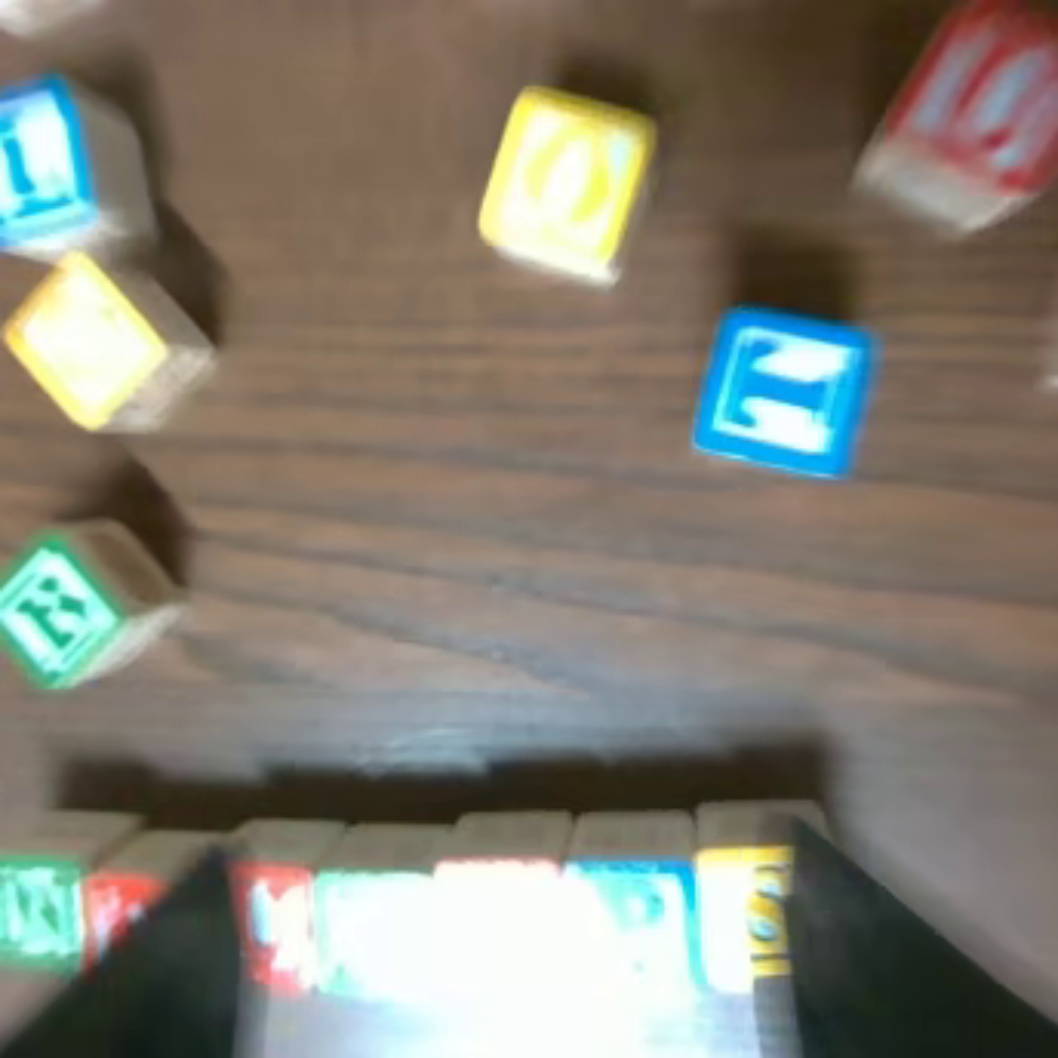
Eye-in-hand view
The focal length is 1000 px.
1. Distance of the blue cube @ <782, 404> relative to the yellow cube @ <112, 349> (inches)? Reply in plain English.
distance from the yellow cube @ <112, 349> to the blue cube @ <782, 404> is roughly 6.0 in
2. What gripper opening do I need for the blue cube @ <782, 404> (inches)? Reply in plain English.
The blue cube @ <782, 404> measures 1.3 in across.
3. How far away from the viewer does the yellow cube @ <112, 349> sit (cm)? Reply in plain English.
The distance from the camera to the yellow cube @ <112, 349> is 23.3 cm.
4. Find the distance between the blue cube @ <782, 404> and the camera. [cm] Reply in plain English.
The blue cube @ <782, 404> sits 20.5 cm from the camera.
